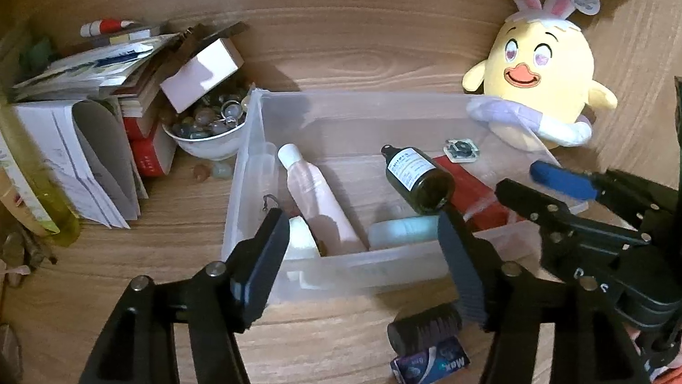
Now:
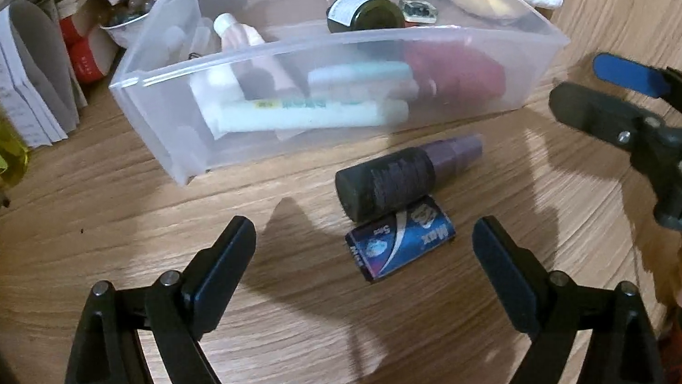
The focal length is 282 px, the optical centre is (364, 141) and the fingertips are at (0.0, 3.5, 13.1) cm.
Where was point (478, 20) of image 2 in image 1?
[514, 150]
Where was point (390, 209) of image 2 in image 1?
[426, 347]
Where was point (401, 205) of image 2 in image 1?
[434, 345]
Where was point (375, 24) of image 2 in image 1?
[432, 191]
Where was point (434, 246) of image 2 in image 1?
[453, 372]
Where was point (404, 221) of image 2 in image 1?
[434, 355]
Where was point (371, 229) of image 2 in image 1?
[409, 360]
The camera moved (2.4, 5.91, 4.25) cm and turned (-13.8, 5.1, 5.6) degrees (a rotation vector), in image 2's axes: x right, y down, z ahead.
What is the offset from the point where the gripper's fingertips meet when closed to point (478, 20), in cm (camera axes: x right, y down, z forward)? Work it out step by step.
Match in image 1: (514, 150)
Lens distortion: too large to triangulate
Depth by eye ≈ 23.1 cm
Right of the camera ≈ 10.6 cm
Down from the camera ≈ -11.3 cm
From the fingertips = (right, down, depth) - fingertips = (10.6, -11.3, 23.1) - (0.0, 3.5, 13.1) = (10.6, -14.8, 10.0) cm
Between the fingers? no
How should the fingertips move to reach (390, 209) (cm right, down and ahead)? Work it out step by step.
Match in image 1: (426, 347)
Lens distortion: too large to triangulate
Depth by eye ≈ 12.8 cm
Right of the camera = (x - centre x) × depth / focal length = (390 - 364) × 12.8 / 282 = 1.2 cm
Down from the camera = (y - centre y) × depth / focal length = (209 - 141) × 12.8 / 282 = 3.1 cm
From the fingertips = (right, down, depth) - fingertips = (1.2, 3.1, 12.8) - (0.0, 3.5, 13.1) = (1.2, -0.4, -0.3) cm
Between the fingers? yes
